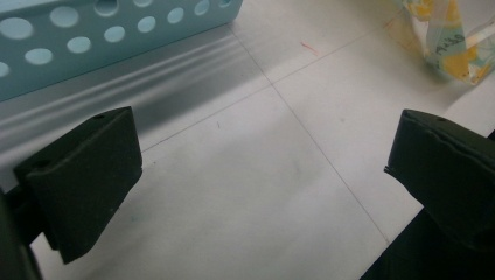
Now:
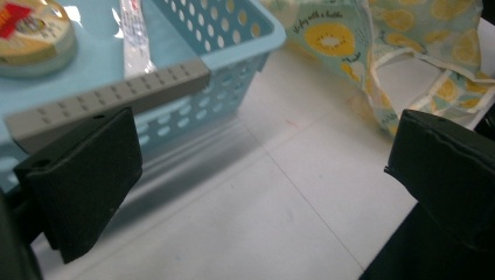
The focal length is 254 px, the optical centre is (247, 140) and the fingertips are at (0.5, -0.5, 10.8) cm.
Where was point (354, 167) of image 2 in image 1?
[387, 111]
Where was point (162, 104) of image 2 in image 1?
out of view
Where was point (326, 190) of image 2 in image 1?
[348, 139]
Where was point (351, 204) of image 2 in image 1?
[380, 159]
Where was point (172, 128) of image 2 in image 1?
[128, 31]
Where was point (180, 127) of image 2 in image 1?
[142, 32]
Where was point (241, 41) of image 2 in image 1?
out of view
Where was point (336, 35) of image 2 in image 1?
out of view
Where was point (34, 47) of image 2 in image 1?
out of view
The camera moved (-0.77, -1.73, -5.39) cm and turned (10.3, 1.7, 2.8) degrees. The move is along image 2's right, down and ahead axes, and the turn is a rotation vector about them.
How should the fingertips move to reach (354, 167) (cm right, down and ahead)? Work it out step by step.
Same point in image 1: (387, 111)
Lens distortion: small
With the camera's turn undone = (387, 111) rotated by (-10.3, -1.7, -2.8) degrees = (376, 150)
Disparity in x = 376 − 354 = 22 px
Pixels from centre = 376 − 247 = 129 px
Depth = (focal length × move right − pixels from centre × move ahead) ÷ disparity = (254 × (-0.77) − 129 × (-5.39)) ÷ 22 = (-195.58 − (-695.31)) ÷ 22 = 499.73 ÷ 22 = 22.7 cm
Right of the camera = (x − centre x) × depth ÷ focal length = (354 − 247) × 22.7 ÷ 254 = 9.6 cm
Down from the camera = (y − centre y) × depth ÷ focal length = (167 − 140) × 22.7 ÷ 254 = 2.4 cm
From the fingertips = (right, down, depth) − fingertips = (9.6, 2.4, 22.7) − (0.5, -0.5, 10.8) = (9.1, 2.9, 11.9) cm
Between the fingers? no
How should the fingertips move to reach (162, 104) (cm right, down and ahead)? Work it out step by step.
Same point in image 1: out of view, so can't triangulate
Depth ≈ 12.3 cm
Right of the camera = (x − centre x) × depth ÷ focal length = (162 − 247) × 12.3 ÷ 254 = -4.1 cm
Down from the camera = (y − centre y) × depth ÷ focal length = (104 − 140) × 12.3 ÷ 254 = -1.7 cm
From the fingertips = (right, down, depth) − fingertips = (-4.1, -1.7, 12.3) − (0.5, -0.5, 10.8) = (-4.6, -1.2, 1.5) cm
Between the fingers? no
